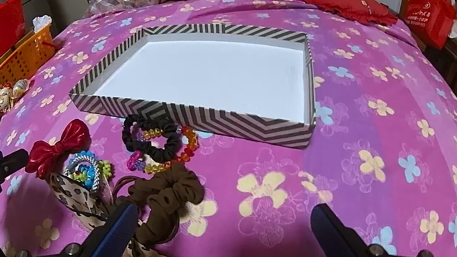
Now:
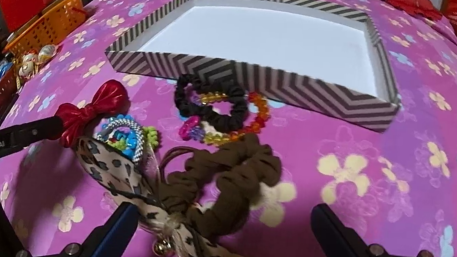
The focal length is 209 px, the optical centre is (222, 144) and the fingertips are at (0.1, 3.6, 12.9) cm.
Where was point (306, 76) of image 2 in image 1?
[222, 110]
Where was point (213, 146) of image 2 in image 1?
[151, 174]
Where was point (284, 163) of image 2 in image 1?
[207, 185]
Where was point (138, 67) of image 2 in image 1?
[96, 108]
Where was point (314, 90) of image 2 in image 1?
[231, 121]
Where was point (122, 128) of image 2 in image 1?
[84, 162]
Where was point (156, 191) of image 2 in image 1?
[109, 211]
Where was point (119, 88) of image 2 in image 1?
[82, 127]
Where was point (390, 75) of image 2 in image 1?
[312, 96]
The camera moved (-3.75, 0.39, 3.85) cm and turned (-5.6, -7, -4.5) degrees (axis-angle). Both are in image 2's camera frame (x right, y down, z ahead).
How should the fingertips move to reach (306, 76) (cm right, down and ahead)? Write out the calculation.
Match in image 1: (222, 110)
Lens distortion: too large to triangulate
Depth ≈ 14.0 cm
Right of the camera ≈ 6.2 cm
Down from the camera ≈ -5.1 cm
Offset = (right, down, depth) - fingertips = (6.2, -5.1, 14.0) - (0.1, 3.6, 12.9) = (6.1, -8.7, 1.1) cm
Would the fingertips close on that exact spot? no
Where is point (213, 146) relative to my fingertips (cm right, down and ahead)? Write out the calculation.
Match in image 1: (151, 174)
Lens distortion: too large to triangulate
Depth ≈ 16.2 cm
Right of the camera = (x - centre x) * depth / focal length = (213 - 222) * 16.2 / 209 = -0.7 cm
Down from the camera = (y - centre y) * depth / focal length = (146 - 144) * 16.2 / 209 = 0.2 cm
Offset = (right, down, depth) - fingertips = (-0.7, 0.2, 16.2) - (0.1, 3.6, 12.9) = (-0.8, -3.4, 3.3) cm
Would the fingertips close on that exact spot? no
